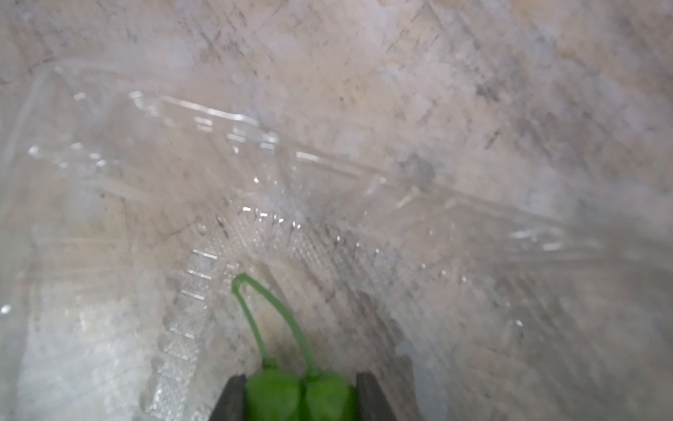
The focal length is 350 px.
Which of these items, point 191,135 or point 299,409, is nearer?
point 299,409

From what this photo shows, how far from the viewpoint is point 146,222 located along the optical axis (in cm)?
10.5

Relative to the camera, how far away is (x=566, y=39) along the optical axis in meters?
0.117

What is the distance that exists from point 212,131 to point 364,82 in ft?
0.166

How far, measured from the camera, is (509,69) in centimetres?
11.5

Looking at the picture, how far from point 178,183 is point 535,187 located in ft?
0.358

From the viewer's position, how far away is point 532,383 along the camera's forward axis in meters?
0.108

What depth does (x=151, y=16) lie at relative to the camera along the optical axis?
110mm

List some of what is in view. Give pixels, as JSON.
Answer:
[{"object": "open clear container", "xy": [219, 122]}]

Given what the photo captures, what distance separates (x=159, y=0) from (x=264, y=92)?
0.155ft

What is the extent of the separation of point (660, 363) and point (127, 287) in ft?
0.509

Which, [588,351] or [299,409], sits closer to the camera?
[299,409]

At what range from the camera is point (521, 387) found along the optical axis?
0.108 m

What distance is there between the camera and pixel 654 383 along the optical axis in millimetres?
110

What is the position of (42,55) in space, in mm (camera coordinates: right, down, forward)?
(-99, -49, 107)

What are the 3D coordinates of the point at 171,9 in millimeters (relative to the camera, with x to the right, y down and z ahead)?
(-55, -63, 111)

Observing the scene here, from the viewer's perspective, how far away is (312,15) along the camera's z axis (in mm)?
113

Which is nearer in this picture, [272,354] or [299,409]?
[299,409]
